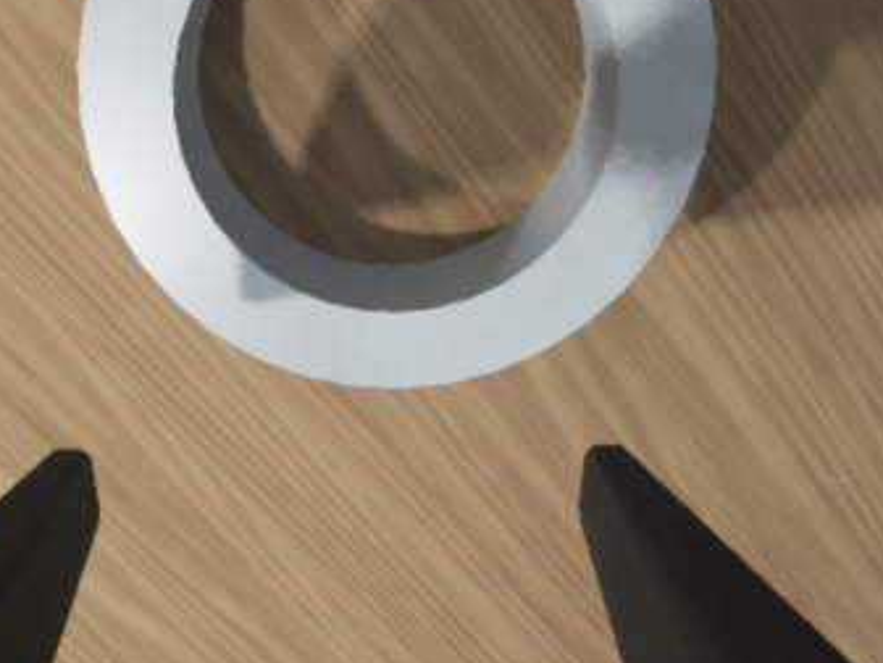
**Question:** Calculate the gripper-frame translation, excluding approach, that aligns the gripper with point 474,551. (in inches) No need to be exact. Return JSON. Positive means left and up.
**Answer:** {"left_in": -1, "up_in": -3}

